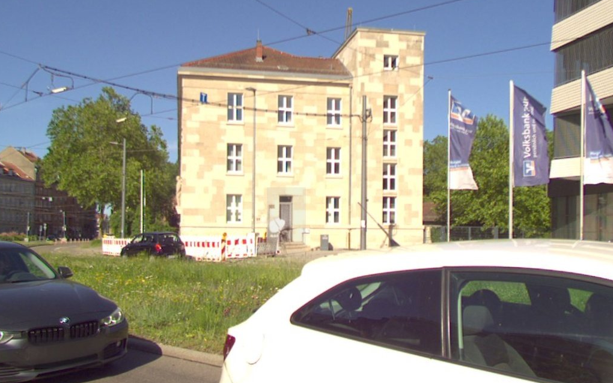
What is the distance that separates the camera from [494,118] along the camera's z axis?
70.7 m

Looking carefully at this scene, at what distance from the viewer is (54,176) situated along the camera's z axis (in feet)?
220

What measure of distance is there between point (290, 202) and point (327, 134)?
5459mm

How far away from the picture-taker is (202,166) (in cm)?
4171

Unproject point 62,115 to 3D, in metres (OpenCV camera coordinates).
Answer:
(-27.44, -8.28, 66.73)

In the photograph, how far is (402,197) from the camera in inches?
1696

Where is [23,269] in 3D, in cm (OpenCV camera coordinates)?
(-366, 98, 758)

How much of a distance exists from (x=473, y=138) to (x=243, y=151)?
20614mm

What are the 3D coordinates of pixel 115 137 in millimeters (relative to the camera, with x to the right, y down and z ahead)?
(-21187, -5800, 65804)

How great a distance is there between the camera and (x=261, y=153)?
140 feet

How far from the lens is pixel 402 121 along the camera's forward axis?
4346 cm

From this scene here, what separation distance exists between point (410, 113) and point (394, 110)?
3.80 feet

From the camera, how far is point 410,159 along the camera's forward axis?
43468mm

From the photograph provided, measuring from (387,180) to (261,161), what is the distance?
9023 millimetres

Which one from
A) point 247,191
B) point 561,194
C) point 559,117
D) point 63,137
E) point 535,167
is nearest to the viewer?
point 535,167

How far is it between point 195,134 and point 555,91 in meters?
23.1

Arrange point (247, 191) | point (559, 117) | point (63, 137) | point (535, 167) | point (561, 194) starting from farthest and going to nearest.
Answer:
point (63, 137) → point (247, 191) → point (561, 194) → point (559, 117) → point (535, 167)

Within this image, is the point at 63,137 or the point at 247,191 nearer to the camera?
the point at 247,191

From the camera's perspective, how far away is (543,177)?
2307cm

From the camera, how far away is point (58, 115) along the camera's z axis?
220 ft

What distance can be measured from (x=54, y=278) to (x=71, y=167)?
62178mm

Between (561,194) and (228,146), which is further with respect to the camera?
(228,146)
